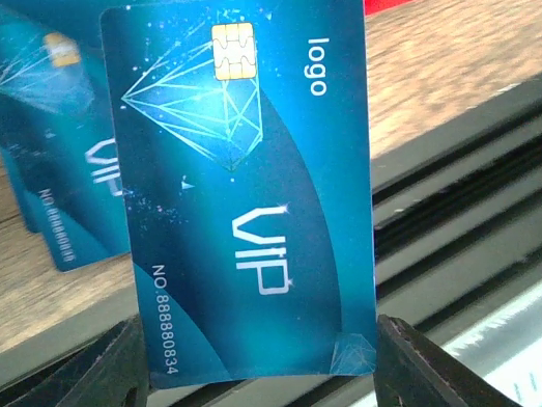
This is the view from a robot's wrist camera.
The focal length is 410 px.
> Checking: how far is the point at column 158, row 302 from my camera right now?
0.091 m
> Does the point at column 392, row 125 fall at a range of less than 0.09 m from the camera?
nope
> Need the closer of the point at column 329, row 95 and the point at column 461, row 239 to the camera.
the point at column 329, row 95
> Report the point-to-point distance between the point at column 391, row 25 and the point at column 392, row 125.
0.042 m
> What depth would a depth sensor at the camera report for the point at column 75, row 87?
0.137 m
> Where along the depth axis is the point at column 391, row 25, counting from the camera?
0.173 m
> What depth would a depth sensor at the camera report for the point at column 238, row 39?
0.081 m
